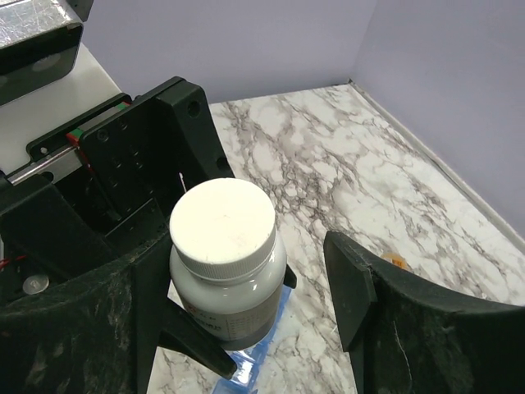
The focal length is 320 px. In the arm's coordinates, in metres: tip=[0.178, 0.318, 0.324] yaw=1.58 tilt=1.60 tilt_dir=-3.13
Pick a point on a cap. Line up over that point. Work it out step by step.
Cap: pixel (223, 221)
Spot straight below the gripper: (249, 238)
Error right in the picture ≈ -0.013 m
Error up in the picture ≈ -0.014 m (measured in the arm's xy plane; from this camera angle, the point appears above the landing spot)
Picture right, in the arm's axes = (cos(yaw), sin(yaw)) = (cos(1.58), sin(1.58)) = (-0.009, 1.000)
Picture up, in the arm's axes = (-sin(yaw), cos(yaw)) = (-1.000, -0.009)
Move = error right × picture right + error up × picture up = -0.013 × (-0.009, 1.000) + (-0.014) × (-1.000, -0.009) = (0.014, -0.013) m
Goal = tip + move = (0.178, 0.318) + (0.014, -0.013) = (0.192, 0.305) m
Distance to move = √(0.014² + (-0.013)²) = 0.019 m
Lined up before the move (within 0.02 m)? 0.019 < 0.02, so yes
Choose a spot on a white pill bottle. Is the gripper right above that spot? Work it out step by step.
White pill bottle: pixel (228, 254)
Spot straight below the gripper: (249, 238)
Error right in the picture ≈ -0.010 m
Error up in the picture ≈ -0.027 m
Picture right, in the arm's axes = (cos(yaw), sin(yaw)) = (cos(1.58), sin(1.58)) = (-0.009, 1.000)
Picture up, in the arm's axes = (-sin(yaw), cos(yaw)) = (-1.000, -0.009)
Move = error right × picture right + error up × picture up = -0.010 × (-0.009, 1.000) + (-0.027) × (-1.000, -0.009) = (0.027, -0.010) m
Goal = tip + move = (0.178, 0.318) + (0.027, -0.010) = (0.205, 0.308) m
Distance to move = √(0.027² + (-0.010)²) = 0.029 m
Lined up (within 0.02 m)? 0.029 ≥ 0.02, so no
